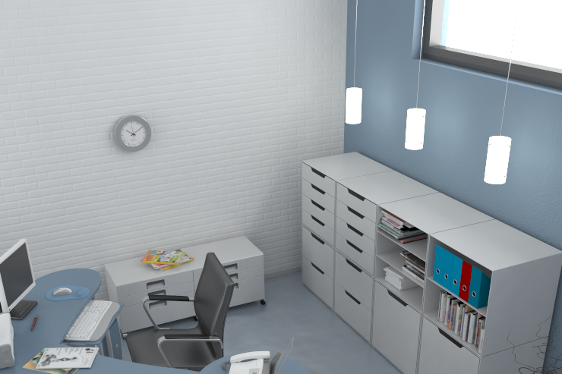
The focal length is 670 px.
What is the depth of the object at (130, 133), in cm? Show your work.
Edges: (114, 133), (151, 133)
Real size ≈ 28.2 cm
Size in the image = 151 − 114 = 37 px
Depth = focal length × real size / size in the image = 670 × 28.2 / 37 = 510.6 cm
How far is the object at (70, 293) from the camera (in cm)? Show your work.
Edges: (45, 294), (89, 291)
Real size ≈ 29.0 cm
Size in the image = √((89 − 45)² + (294 − 291)²) = 44 px
Depth = focal length × real size / size in the image = 670 × 29.0 / 44 = 441.6 cm
